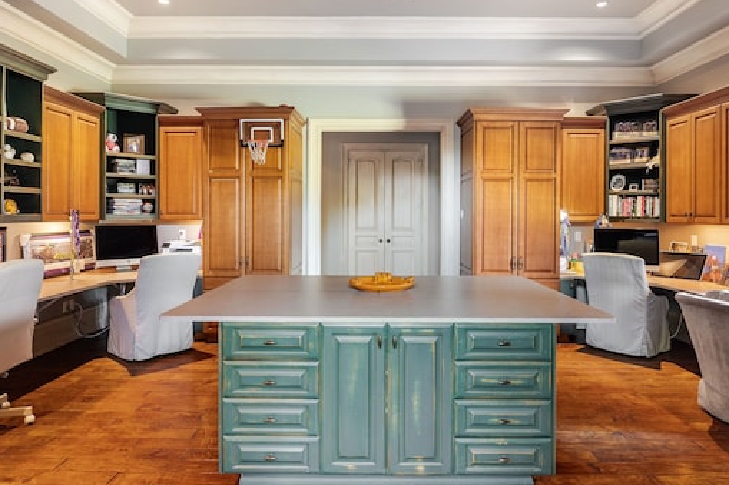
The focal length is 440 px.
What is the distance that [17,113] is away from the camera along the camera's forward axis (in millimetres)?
3675

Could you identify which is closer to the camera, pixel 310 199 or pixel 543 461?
pixel 543 461

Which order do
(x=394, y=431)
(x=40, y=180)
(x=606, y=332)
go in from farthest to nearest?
(x=606, y=332) → (x=40, y=180) → (x=394, y=431)

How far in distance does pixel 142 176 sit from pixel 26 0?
5.99 feet

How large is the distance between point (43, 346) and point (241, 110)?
9.96 feet

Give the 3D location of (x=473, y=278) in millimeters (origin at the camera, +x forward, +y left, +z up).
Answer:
(3220, -788, -253)

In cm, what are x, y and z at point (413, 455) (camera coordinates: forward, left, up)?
(224, -24, -104)

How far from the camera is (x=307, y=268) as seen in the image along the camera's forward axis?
17.3ft

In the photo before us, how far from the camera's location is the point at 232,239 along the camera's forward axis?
4709 millimetres

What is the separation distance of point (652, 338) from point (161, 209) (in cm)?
517

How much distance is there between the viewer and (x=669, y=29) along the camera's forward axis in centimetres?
418

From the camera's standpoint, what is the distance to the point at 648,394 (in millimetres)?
3480

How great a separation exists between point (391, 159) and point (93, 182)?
382 centimetres

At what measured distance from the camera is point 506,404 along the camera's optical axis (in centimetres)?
221

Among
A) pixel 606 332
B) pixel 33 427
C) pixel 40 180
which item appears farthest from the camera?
pixel 606 332

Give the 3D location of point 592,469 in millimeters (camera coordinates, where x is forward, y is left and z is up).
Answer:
(2490, -1248, -1242)

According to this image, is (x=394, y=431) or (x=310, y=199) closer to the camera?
(x=394, y=431)

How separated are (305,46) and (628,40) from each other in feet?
11.3

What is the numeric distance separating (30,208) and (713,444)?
5.28 meters

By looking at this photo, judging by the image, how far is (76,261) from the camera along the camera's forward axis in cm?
441

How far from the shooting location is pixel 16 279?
276 centimetres

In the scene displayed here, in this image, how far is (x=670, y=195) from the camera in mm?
4332
